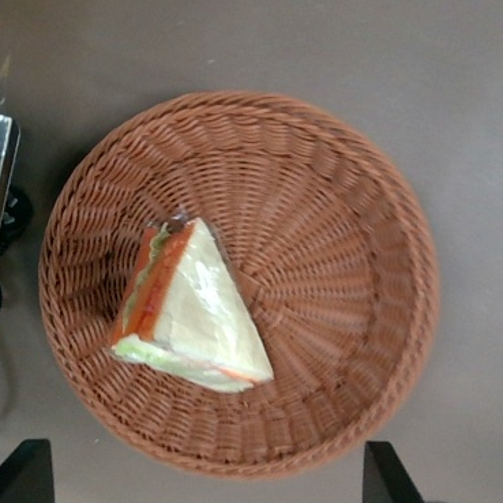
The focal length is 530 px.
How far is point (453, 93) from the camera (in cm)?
39.2
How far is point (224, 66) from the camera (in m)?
0.40
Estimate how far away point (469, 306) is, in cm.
42.9
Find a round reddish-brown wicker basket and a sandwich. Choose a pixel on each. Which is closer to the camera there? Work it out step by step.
Round reddish-brown wicker basket: pixel (319, 224), depth ≈ 40.5 cm
Sandwich: pixel (183, 323), depth ≈ 33.5 cm
Compare the depths: 33.5 < 40.5
Closer to the camera: sandwich
